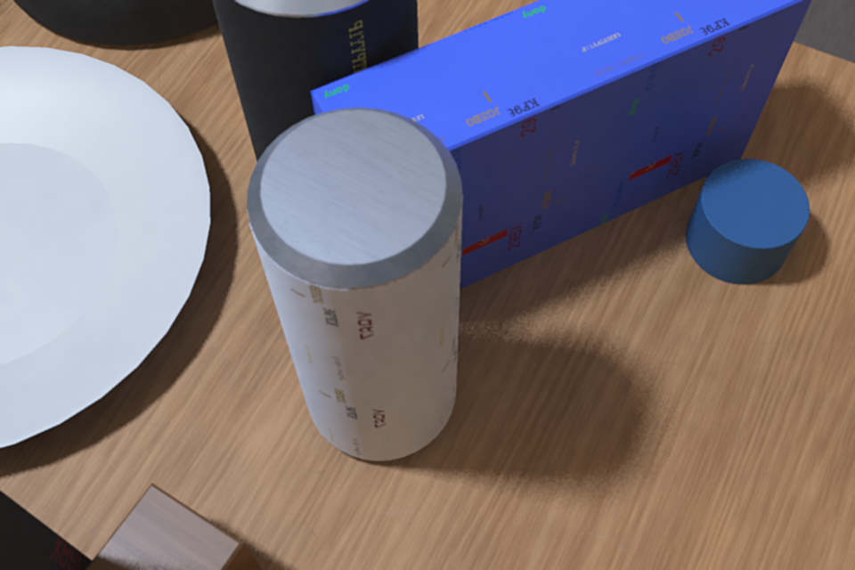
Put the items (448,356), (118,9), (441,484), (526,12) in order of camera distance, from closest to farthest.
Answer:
(448,356) < (526,12) < (441,484) < (118,9)

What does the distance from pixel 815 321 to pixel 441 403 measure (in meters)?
0.149

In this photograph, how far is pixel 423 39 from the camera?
0.441 meters

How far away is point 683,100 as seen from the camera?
34.2cm

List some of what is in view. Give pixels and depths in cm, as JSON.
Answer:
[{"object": "box", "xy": [581, 109], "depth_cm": 31.5}]

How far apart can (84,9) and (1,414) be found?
17.5cm

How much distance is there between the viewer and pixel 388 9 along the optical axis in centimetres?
30.5

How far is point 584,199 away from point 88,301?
188 millimetres

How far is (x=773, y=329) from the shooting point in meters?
0.372

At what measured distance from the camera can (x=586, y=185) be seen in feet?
1.181

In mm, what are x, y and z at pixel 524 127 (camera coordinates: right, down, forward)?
(30, -48, 308)

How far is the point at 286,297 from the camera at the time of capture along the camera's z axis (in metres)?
0.254

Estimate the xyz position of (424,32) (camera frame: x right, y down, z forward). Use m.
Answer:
(-0.001, -0.111, 0.443)

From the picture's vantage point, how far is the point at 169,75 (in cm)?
43.3

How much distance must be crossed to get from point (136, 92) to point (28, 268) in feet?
0.271

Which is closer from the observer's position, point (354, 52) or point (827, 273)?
point (354, 52)

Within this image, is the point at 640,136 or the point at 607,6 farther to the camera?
the point at 640,136

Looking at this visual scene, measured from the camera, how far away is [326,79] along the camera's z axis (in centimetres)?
31.7
